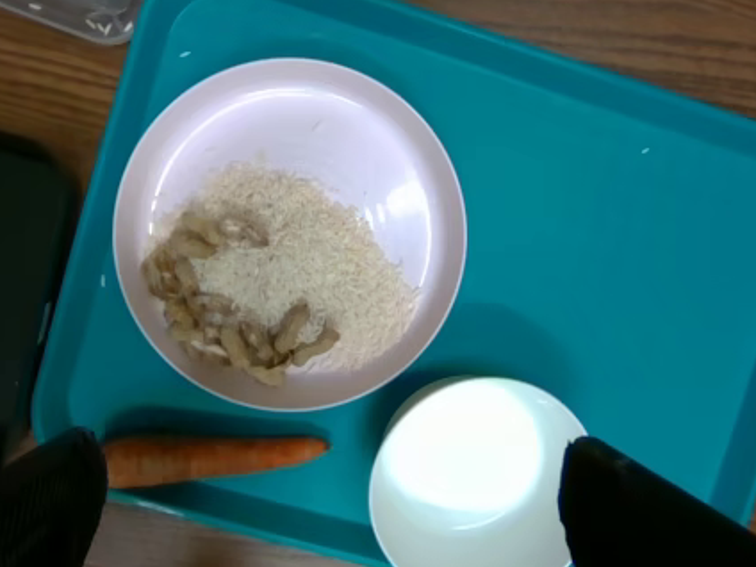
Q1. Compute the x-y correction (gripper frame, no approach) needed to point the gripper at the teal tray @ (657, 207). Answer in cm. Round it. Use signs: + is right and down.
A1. [19, 5]

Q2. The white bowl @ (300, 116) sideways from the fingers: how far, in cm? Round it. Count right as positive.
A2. -2

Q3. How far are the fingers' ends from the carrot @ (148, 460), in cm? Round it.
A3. 24

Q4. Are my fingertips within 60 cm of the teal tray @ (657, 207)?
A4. yes

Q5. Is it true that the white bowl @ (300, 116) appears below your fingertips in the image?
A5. no

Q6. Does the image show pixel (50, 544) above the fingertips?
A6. no

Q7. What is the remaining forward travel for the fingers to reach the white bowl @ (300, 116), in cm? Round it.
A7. 25

